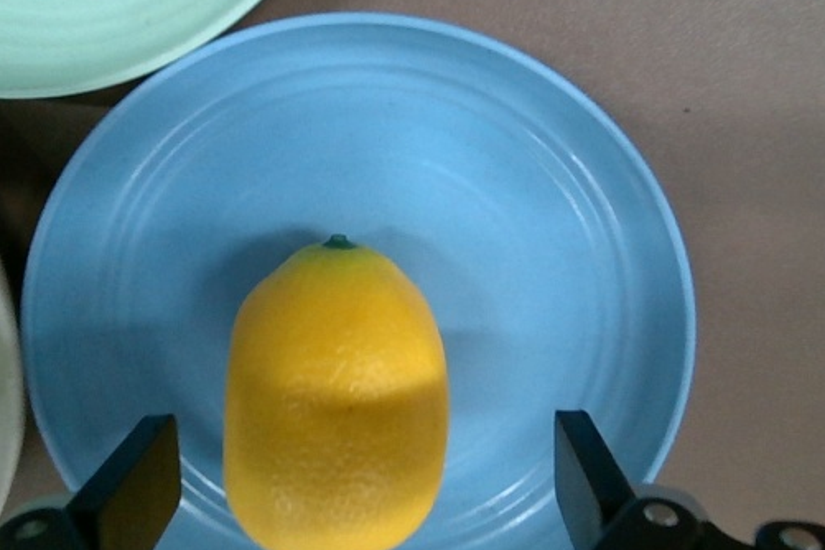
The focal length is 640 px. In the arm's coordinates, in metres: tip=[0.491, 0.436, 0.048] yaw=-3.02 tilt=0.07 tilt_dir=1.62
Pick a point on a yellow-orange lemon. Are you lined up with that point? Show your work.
Yellow-orange lemon: pixel (341, 405)
Where the gripper would land: (367, 423)
Offset right in the picture ≈ -0.005 m
Offset up in the picture ≈ 0.012 m
Picture right, in the arm's axes = (cos(yaw), sin(yaw)) = (cos(-3.02), sin(-3.02)) = (-0.993, -0.121)
Picture up, in the arm's axes = (-sin(yaw), cos(yaw)) = (0.121, -0.993)
Move = offset right × picture right + offset up × picture up = -0.005 × (-0.993, -0.121) + 0.012 × (0.121, -0.993) = (0.006, -0.011) m
Goal = tip + move = (0.491, 0.436) + (0.006, -0.011) = (0.497, 0.425) m
Distance to move = √(0.006² + (-0.011)²) = 0.013 m
Lined up (within 0.02 m)? 0.013 < 0.02, so yes
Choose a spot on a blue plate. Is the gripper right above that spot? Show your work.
Blue plate: pixel (537, 208)
Where the gripper would land: (367, 423)
Offset right in the picture ≈ 0.050 m
Offset up in the picture ≈ 0.048 m
Picture right, in the arm's axes = (cos(yaw), sin(yaw)) = (cos(-3.02), sin(-3.02)) = (-0.993, -0.121)
Picture up, in the arm's axes = (-sin(yaw), cos(yaw)) = (0.121, -0.993)
Move = offset right × picture right + offset up × picture up = 0.050 × (-0.993, -0.121) + 0.048 × (0.121, -0.993) = (-0.044, -0.054) m
Goal = tip + move = (0.491, 0.436) + (-0.044, -0.054) = (0.447, 0.382) m
Distance to move = √((-0.044)² + (-0.054)²) = 0.070 m
Lined up (within 0.02 m)? 0.070 ≥ 0.02, so no
